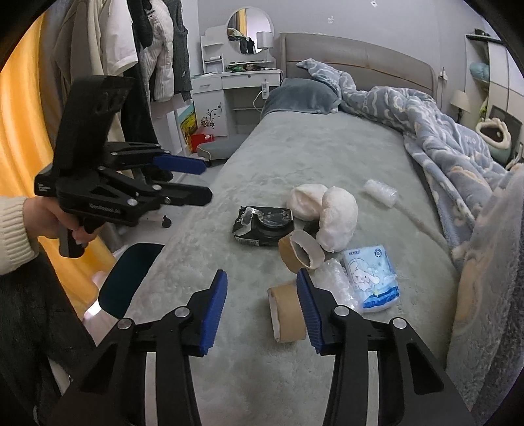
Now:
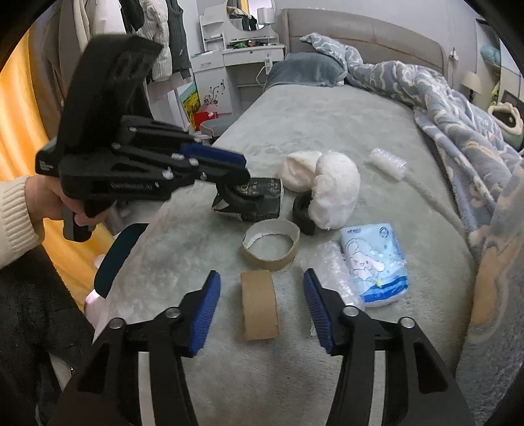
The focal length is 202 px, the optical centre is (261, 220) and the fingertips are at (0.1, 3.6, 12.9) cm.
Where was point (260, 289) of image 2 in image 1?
[288, 298]
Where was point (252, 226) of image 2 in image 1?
[269, 250]
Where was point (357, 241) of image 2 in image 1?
[357, 260]
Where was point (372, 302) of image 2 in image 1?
[371, 308]
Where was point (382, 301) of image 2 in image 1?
[378, 307]
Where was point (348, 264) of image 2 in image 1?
[350, 278]
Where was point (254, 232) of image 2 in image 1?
[271, 255]
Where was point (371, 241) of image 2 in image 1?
[368, 260]
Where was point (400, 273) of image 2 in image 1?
[392, 284]
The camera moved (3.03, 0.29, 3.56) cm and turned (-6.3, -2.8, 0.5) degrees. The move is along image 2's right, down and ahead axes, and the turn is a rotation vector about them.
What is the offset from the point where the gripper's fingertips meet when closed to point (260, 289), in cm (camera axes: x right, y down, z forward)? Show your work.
Match in image 1: (288, 298)
Lens distortion: small
Corrected for the turn = (288, 298) rotated by (6.3, 2.8, -0.5) degrees = (298, 274)
Shift in x = 298 - 260 = 38 px
Pixels from centre = 298 - 261 = 37 px
Depth = (focal length * move right - pixels from centre * move ahead) / shift = (202 * 3.03 - 37 * 3.56) / 38 = (612.06 - 131.72) / 38 = 480.34 / 38 = 12.6 cm
Right of the camera ≈ -0.1 cm
Down from the camera ≈ 4.5 cm
From the fingertips = (right, down, depth) - fingertips = (-0.1, 4.5, 12.6) - (0.1, 3.6, 12.9) = (-0.2, 0.9, -0.3) cm
Would the fingertips close on that exact spot? yes
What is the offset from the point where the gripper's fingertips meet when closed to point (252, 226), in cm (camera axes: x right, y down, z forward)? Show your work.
Match in image 1: (269, 250)
Lens distortion: small
Corrected for the turn = (269, 250) rotated by (6.3, 2.8, -0.5) degrees = (279, 228)
Shift in x = 279 - 252 = 27 px
Pixels from centre = 279 - 261 = 18 px
Depth = (focal length * move right - pixels from centre * move ahead) / shift = (202 * 3.03 - 18 * 3.56) / 27 = (612.06 - 64.08) / 27 = 547.98 / 27 = 20.3 cm
Right of the camera = (x - centre x) * depth / focal length = (252 - 261) * 20.3 / 202 = -0.9 cm
Down from the camera = (y - centre y) * depth / focal length = (226 - 220) * 20.3 / 202 = 0.6 cm
From the fingertips = (right, down, depth) - fingertips = (-0.9, 0.6, 20.3) - (0.1, 3.6, 12.9) = (-1.0, -3.0, 7.4) cm
Would the fingertips close on that exact spot? no
